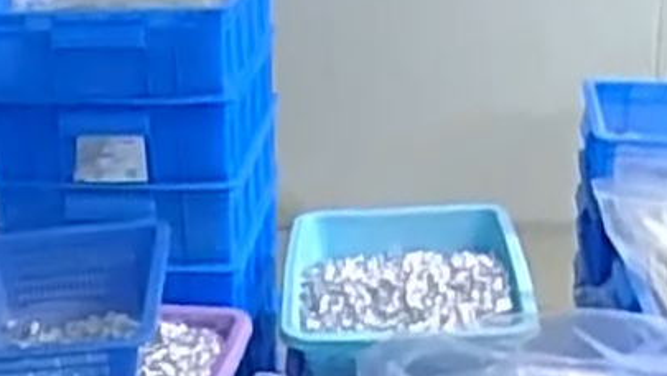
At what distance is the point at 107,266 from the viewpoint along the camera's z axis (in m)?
1.365

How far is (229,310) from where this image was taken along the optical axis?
4.577ft

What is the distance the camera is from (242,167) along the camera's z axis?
4.624ft

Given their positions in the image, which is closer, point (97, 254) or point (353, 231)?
point (97, 254)

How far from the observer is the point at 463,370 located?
1105 mm

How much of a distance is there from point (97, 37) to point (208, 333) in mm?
351

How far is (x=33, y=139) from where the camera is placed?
4.671ft

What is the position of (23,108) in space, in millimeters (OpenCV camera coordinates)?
(-365, -95, 1400)

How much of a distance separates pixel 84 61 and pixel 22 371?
15.27 inches

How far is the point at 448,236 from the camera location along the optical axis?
1645 millimetres

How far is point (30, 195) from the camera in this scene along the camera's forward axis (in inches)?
57.73

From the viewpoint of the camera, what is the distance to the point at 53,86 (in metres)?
1.376

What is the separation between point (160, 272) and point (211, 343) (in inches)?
4.56

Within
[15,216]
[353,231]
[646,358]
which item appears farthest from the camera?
[353,231]

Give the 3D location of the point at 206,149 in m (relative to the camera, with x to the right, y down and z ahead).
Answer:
(-0.143, -0.044, 1.363)

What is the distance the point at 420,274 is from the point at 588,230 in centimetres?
23.6

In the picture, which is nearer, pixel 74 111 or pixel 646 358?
pixel 646 358

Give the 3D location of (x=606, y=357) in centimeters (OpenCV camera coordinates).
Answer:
(23.2, 14.5, 107.9)

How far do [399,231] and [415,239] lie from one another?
27 mm

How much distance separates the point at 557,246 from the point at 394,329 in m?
0.750

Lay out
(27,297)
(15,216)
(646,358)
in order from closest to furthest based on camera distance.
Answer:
(646,358) < (27,297) < (15,216)

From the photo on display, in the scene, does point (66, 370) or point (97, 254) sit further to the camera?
point (97, 254)

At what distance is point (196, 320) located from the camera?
1397 millimetres
